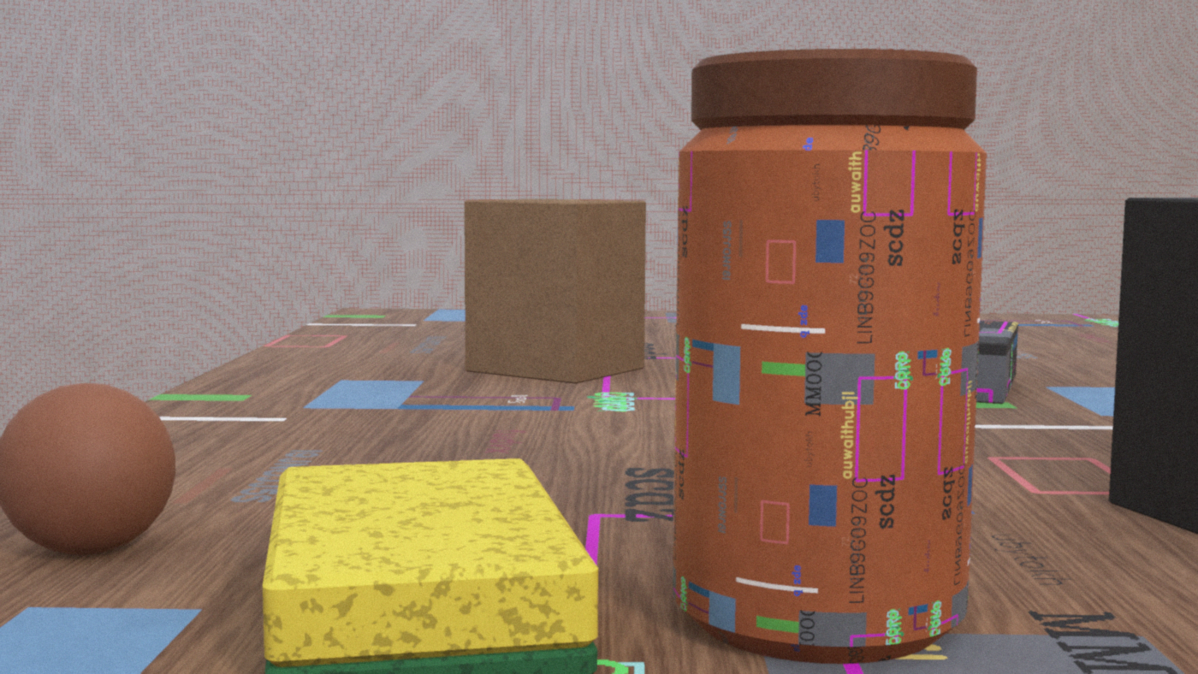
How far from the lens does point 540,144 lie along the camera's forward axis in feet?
12.088

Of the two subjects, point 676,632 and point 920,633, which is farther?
point 676,632

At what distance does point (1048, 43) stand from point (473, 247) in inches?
149.08

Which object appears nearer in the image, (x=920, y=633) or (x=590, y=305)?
(x=920, y=633)

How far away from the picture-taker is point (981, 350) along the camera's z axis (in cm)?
59.9

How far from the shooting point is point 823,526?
0.886 feet

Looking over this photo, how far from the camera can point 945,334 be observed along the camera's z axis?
0.272m

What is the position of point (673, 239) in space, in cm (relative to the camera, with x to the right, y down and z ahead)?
(21.3, -28.0, 382.2)

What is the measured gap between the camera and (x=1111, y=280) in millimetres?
4231

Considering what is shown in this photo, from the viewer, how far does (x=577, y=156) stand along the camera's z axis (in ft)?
12.194

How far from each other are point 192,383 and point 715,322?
0.428 meters

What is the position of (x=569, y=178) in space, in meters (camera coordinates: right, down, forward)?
(-0.083, -0.445, 3.718)

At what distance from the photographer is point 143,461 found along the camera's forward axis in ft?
1.129

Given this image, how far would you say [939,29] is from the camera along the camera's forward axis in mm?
3966

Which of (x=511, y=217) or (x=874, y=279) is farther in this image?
(x=511, y=217)

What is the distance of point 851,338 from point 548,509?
3.42 inches

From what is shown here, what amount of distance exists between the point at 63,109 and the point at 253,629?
11.043 feet
